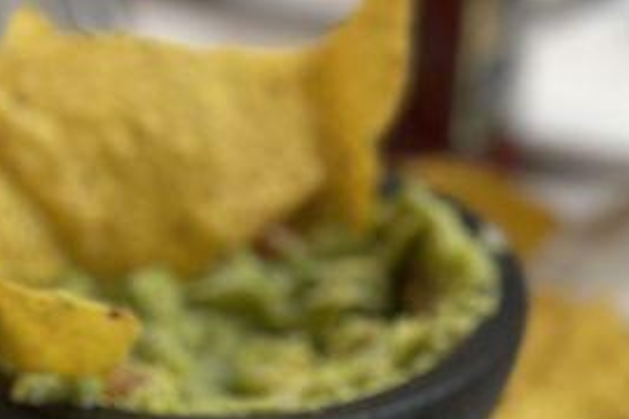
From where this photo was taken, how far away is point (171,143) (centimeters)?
About 55.7 centimeters
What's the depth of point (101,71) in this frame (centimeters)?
About 55.1 centimeters
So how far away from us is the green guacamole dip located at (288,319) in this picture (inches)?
About 21.4 inches
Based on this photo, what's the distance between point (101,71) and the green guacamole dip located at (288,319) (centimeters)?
About 7.2 centimeters
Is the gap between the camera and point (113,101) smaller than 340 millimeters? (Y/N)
N
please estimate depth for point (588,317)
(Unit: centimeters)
About 62.9 centimeters
